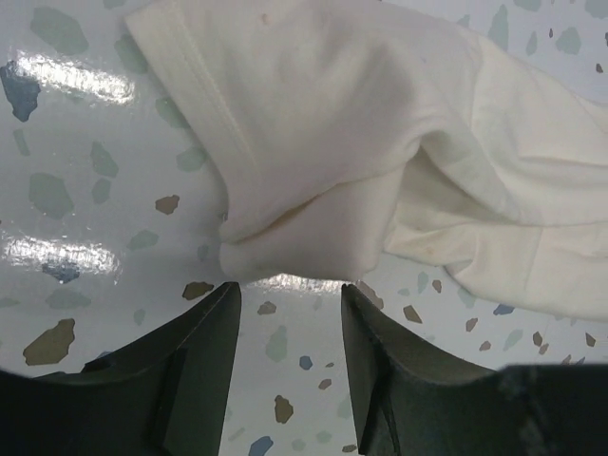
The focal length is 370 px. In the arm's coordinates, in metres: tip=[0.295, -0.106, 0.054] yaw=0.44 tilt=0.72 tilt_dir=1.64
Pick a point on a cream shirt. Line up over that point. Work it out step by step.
Cream shirt: at (361, 124)
Spot straight below the gripper: (264, 262)
Gap right in the image: about 0.019 m
Gap up in the image: about 0.064 m
Image right, in the arm's axes = (cos(yaw), sin(yaw)) = (cos(0.44), sin(0.44)) = (0.905, 0.426)
Image up, in the arm's axes = (-sin(yaw), cos(yaw)) = (-0.426, 0.905)
Move = gap right * image right + gap up * image up = 0.019 * (0.905, 0.426) + 0.064 * (-0.426, 0.905) = (-0.010, 0.066) m
New position = tip + move = (0.295, -0.106) + (-0.010, 0.066) = (0.285, -0.040) m
Length of the move = sqrt((-0.010)^2 + 0.066^2) = 0.067 m
Lined up already (within 0.02 m)? 0.067 >= 0.02, so no
